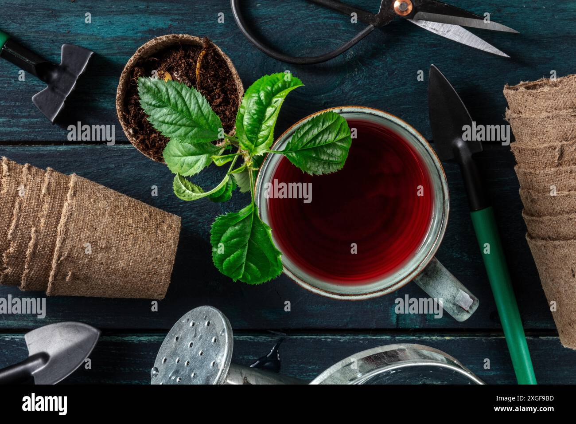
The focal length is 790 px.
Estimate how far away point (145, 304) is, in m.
0.425
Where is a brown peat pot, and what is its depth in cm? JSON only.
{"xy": [179, 70], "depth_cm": 40.8}
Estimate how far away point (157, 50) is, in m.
0.409
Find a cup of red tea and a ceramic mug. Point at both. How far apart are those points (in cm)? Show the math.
Cup of red tea: at (364, 215), depth ≈ 37.1 cm
Ceramic mug: at (418, 260), depth ≈ 36.1 cm
Difference across the image ≈ 3.1 cm
Depth difference = 37.1 − 36.1 = 1.0 cm
Total distance = √(difference across the image² + depth difference²) = √(3.1² + 1.0²) = 3.3 cm
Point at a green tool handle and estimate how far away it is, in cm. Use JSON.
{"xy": [503, 293], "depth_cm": 40.7}
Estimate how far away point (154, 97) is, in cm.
33.9
